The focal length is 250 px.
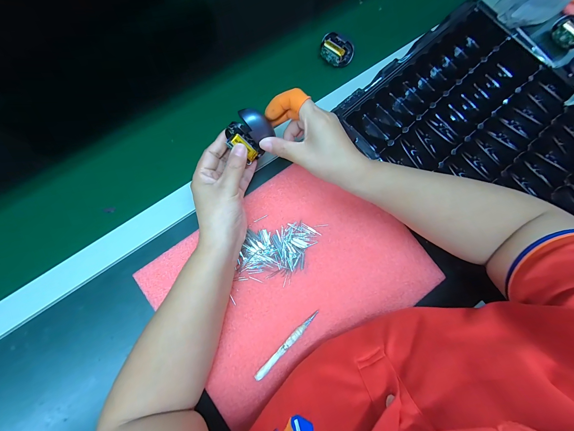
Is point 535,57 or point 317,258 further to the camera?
point 535,57

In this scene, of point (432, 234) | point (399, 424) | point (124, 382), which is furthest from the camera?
point (432, 234)

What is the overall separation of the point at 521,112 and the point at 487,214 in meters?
0.243

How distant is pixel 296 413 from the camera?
0.221 m

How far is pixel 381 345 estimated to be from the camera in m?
0.246

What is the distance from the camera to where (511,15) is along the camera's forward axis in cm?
43.8

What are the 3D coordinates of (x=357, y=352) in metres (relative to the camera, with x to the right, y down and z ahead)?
(0.072, 0.140, 0.253)

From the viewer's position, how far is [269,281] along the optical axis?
33.9 centimetres

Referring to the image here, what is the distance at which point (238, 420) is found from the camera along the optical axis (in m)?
0.306

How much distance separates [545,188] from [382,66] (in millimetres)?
298

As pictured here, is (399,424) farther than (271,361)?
No

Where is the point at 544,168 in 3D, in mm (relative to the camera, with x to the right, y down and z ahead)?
(388, -70, 373)

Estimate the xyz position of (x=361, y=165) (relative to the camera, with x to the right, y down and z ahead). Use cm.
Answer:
(8.4, -5.7, 27.9)

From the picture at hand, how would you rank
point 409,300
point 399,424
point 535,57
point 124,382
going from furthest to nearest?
point 535,57 → point 409,300 → point 124,382 → point 399,424

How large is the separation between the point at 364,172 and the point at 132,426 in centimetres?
34.6

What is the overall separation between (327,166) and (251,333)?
235mm

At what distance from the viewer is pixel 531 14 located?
0.425 metres

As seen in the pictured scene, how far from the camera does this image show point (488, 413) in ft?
0.542

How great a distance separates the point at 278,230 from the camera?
1.151 ft

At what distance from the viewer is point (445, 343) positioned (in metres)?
0.214

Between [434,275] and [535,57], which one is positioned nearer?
[434,275]

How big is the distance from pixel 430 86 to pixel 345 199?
260 millimetres

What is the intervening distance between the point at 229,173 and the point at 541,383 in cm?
30.6
